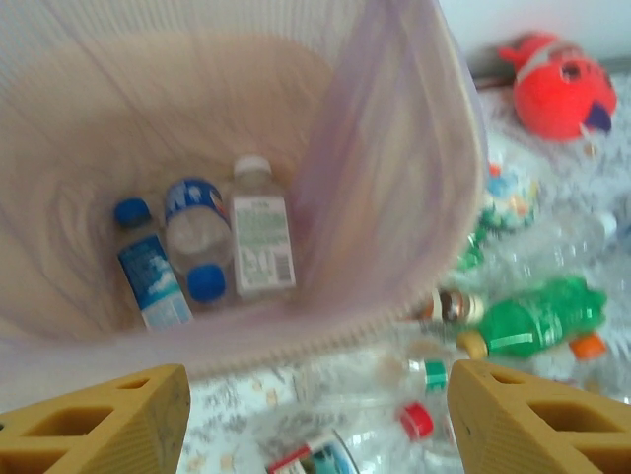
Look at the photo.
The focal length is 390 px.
What's the camera's distance to the spot at 363,115?
Options: 500 millimetres | 235 millimetres | 52 millimetres | 110 millimetres
=> 235 millimetres
How far away from the viewer does the bin at 385,159 sit?
Options: 383 millimetres | 217 millimetres | 675 millimetres | 1188 millimetres
=> 217 millimetres
At what distance from the camera does the spot at 119,205 appear?
Options: 371 millimetres | 189 millimetres | 96 millimetres
=> 371 millimetres
